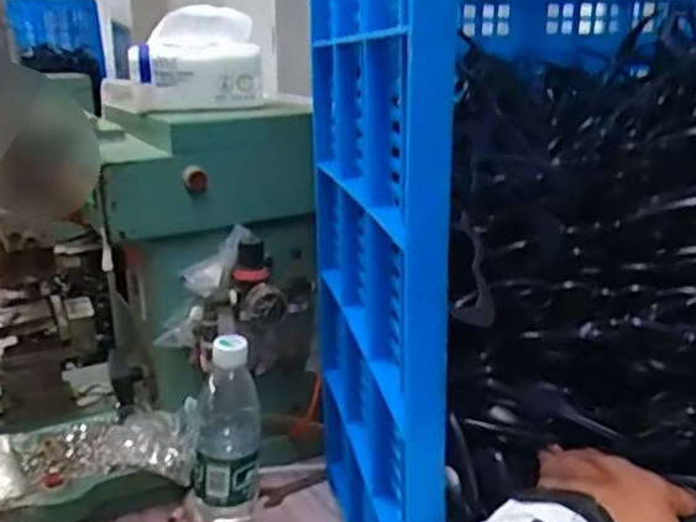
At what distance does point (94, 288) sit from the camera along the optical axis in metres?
1.162

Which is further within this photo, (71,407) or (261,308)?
(71,407)

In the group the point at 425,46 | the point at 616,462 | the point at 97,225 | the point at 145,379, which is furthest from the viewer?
the point at 145,379

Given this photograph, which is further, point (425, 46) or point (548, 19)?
point (548, 19)

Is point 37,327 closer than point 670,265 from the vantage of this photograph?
No

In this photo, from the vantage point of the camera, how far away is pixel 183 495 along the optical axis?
798 mm

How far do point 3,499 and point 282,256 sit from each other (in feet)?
1.243

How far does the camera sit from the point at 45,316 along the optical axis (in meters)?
0.892

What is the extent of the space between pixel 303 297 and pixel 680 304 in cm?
43.1

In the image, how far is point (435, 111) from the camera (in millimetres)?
338

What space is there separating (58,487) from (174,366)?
168 mm

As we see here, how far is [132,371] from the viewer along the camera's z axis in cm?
85.8

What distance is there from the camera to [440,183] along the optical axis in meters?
0.348

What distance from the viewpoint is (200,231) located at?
2.609 ft

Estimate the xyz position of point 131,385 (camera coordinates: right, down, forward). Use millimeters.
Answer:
(-261, 150, 861)

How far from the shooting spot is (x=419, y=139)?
0.345 metres

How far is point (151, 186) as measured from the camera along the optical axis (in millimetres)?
724

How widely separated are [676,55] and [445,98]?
325 millimetres

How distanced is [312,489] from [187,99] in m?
0.474

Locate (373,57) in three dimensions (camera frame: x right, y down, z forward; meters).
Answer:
(0.017, -0.132, 0.466)

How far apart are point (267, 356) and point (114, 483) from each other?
21.3 cm

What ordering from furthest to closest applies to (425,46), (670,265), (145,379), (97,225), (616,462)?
(145,379), (97,225), (670,265), (616,462), (425,46)

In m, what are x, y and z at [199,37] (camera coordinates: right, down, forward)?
(-0.163, -0.245, 0.786)
